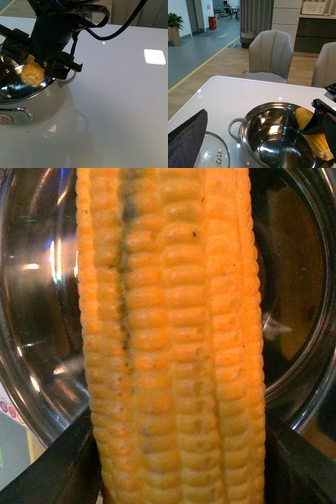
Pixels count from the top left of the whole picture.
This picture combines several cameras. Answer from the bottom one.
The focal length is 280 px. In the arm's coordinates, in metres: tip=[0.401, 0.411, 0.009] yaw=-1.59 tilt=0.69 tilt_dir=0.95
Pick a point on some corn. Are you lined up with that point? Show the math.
Corn: at (172, 343)
Where the gripper would land, going straight down: (173, 401)
Offset right in the image ≈ 0.016 m
Offset up in the image ≈ 0.027 m
Image right, in the arm's axes = (cos(yaw), sin(yaw)) = (cos(-1.59), sin(-1.59)) = (-0.019, -1.000)
Image up, in the arm's axes = (-sin(yaw), cos(yaw)) = (1.000, -0.019)
Move = offset right × image right + offset up × image up = 0.016 × (-0.019, -1.000) + 0.027 × (1.000, -0.019) = (0.027, -0.017) m
New position = tip + move = (0.401, 0.411) + (0.027, -0.017) = (0.428, 0.394) m
Distance to move = √(0.027² + (-0.017)²) = 0.032 m
Lined up (within 0.02 m)? 0.032 ≥ 0.02, so no
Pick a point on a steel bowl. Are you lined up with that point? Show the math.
Steel bowl: at (19, 308)
Where the gripper would land, going straight down: (173, 401)
Offset right in the image ≈ -0.151 m
Offset up in the image ≈ 0.026 m
Image right, in the arm's axes = (cos(yaw), sin(yaw)) = (cos(-1.59), sin(-1.59)) = (-0.019, -1.000)
Image up, in the arm's axes = (-sin(yaw), cos(yaw)) = (1.000, -0.019)
Move = offset right × image right + offset up × image up = -0.151 × (-0.019, -1.000) + 0.026 × (1.000, -0.019) = (0.029, 0.151) m
New position = tip + move = (0.401, 0.411) + (0.029, 0.151) = (0.430, 0.562) m
Distance to move = √(0.029² + 0.151²) = 0.154 m
Lined up (within 0.02 m)? 0.154 ≥ 0.02, so no
